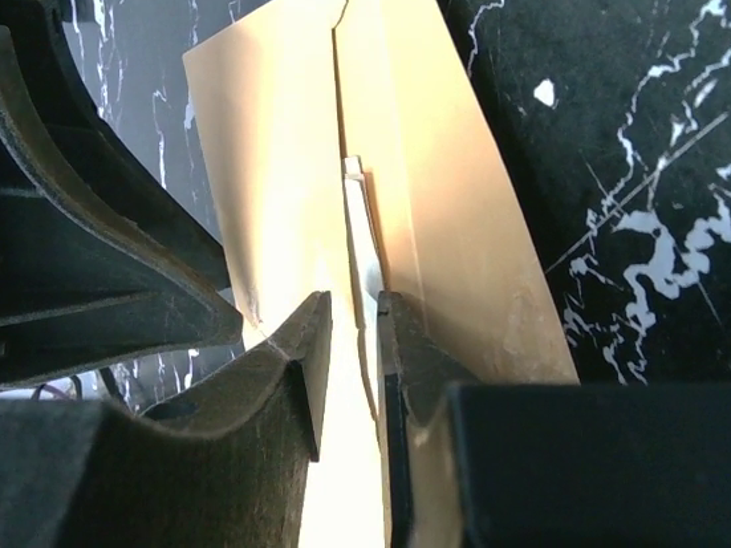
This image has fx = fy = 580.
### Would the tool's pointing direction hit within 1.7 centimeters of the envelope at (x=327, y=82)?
Nope.

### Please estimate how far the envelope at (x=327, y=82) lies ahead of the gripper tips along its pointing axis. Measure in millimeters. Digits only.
42

